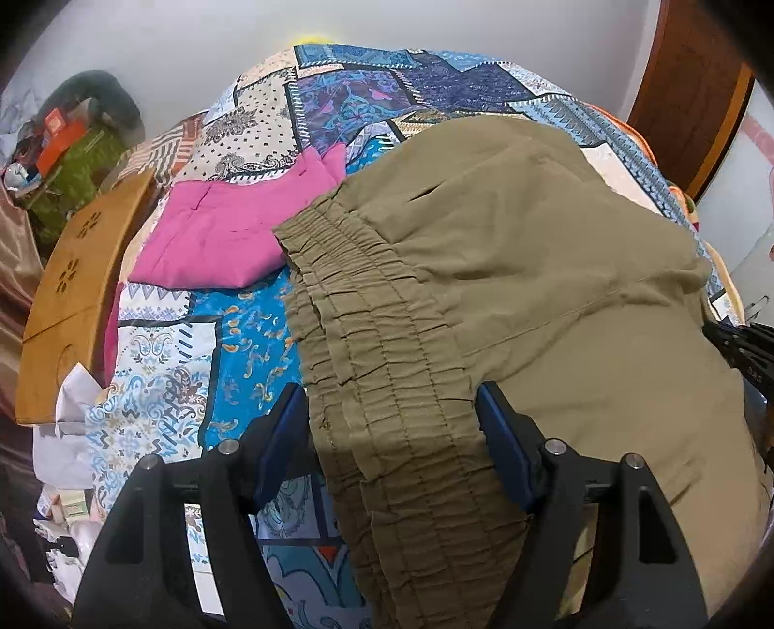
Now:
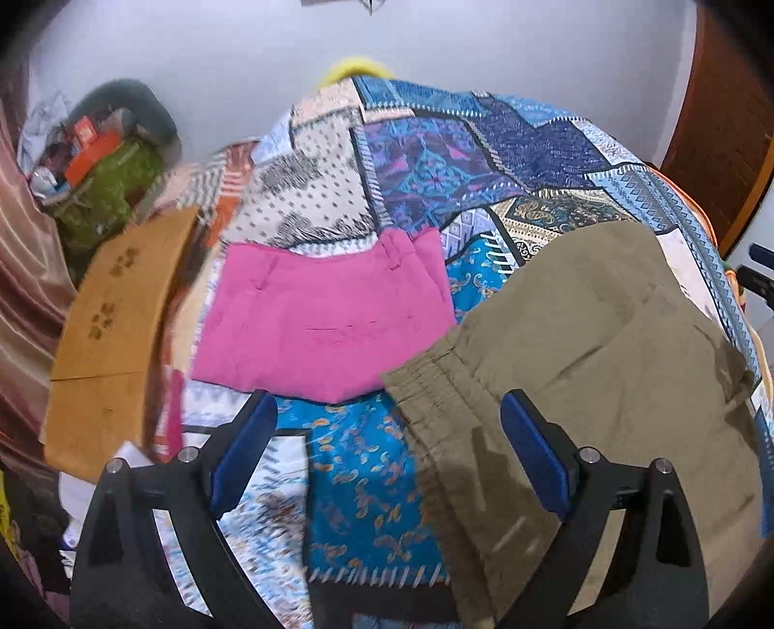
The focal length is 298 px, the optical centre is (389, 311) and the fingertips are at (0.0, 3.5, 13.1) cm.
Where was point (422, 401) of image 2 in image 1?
[301, 237]
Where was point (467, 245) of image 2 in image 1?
[364, 147]
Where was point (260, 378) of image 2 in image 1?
[182, 273]
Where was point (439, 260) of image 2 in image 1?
[341, 163]
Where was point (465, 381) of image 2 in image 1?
[337, 217]
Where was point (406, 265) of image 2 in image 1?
[311, 170]
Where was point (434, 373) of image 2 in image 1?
[314, 216]
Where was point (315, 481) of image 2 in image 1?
[220, 361]
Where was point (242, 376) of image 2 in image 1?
[168, 274]
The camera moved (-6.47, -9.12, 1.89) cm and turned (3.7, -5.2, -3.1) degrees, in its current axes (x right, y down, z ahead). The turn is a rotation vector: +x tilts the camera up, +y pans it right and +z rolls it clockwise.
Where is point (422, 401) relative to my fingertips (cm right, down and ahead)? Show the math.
Same point in image 1: (301, 237)
Lens distortion: small
Corrected for the turn = (301, 237) rotated by (-3.7, 5.2, 3.1) degrees = (334, 255)
Disparity in y = 255 - 401 = -146 px
Pixels from centre = 255 - 311 = -56 px
Depth = (focal length * move down - pixels from centre * move ahead) / disparity = (298 * (-9.12) - (-56) * 1.89) / (-146) = (-2717.76 - (-105.84)) / (-146) = -2611.92 / (-146) = 17.9 cm
Right of the camera ~ 2.1 cm
Down from the camera ~ 5.6 cm
Offset = (right, down, depth) - fingertips = (2.1, 5.6, 17.9) - (0.0, 3.5, 13.1) = (2.1, 2.1, 4.8) cm
Between the fingers? no
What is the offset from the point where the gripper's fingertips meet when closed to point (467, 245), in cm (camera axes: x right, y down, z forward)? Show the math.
Same point in image 1: (364, 147)
Lens distortion: too large to triangulate
Depth ~ 26.8 cm
Right of the camera ~ 7.4 cm
Down from the camera ~ -6.2 cm
Offset = (right, down, depth) - fingertips = (7.4, -6.2, 26.8) - (0.0, 3.5, 13.1) = (7.4, -9.7, 13.7) cm
Between the fingers? no
